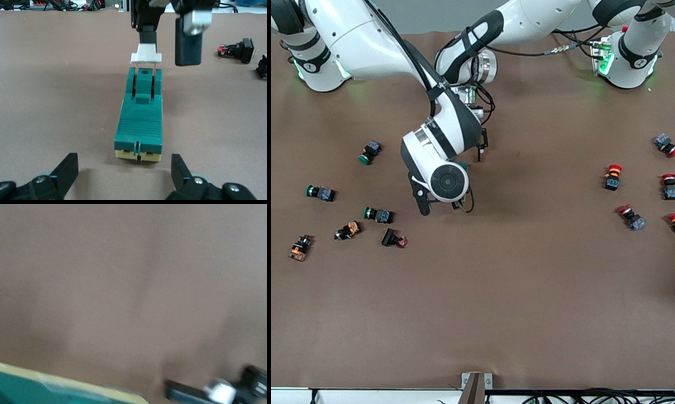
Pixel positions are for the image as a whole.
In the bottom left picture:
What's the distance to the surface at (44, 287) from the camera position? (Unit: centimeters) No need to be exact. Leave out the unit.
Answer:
19
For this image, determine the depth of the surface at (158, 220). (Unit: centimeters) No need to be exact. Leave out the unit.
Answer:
22
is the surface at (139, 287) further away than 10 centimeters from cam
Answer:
yes
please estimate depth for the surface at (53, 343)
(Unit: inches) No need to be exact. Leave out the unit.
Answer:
8
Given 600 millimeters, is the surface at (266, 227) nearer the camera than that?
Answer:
yes
